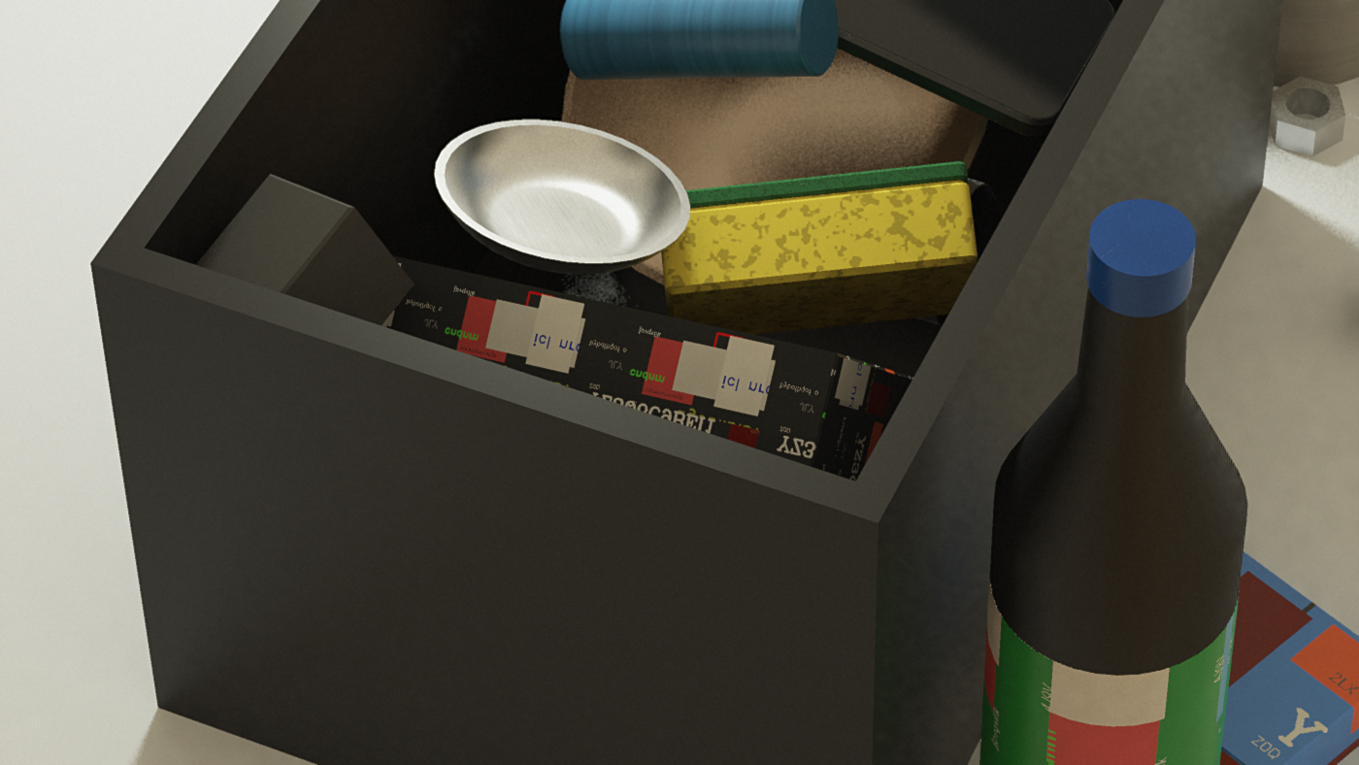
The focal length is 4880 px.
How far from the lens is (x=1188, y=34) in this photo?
5.271 ft

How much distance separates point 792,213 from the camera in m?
1.588

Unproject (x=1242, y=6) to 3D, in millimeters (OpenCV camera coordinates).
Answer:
(193, -129, 1673)

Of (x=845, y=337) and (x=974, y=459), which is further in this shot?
(x=845, y=337)

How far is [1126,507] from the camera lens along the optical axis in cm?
142.5

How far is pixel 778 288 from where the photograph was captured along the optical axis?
1591mm

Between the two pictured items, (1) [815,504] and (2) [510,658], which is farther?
(2) [510,658]

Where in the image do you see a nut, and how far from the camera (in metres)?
(1307, 103), 1.828 metres

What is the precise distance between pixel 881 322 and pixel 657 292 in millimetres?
82

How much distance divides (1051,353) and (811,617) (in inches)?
5.94

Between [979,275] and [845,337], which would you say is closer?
[979,275]

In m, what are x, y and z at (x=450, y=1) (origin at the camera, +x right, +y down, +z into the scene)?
(-0.078, -0.131, 1.673)

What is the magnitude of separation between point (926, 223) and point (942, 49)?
0.082 meters

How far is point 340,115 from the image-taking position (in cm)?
160.9

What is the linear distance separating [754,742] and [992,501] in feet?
0.359

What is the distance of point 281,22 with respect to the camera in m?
1.556

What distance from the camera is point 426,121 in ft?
5.533

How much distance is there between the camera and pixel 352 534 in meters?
1.530

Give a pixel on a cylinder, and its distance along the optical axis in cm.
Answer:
[698,38], 162.3 cm
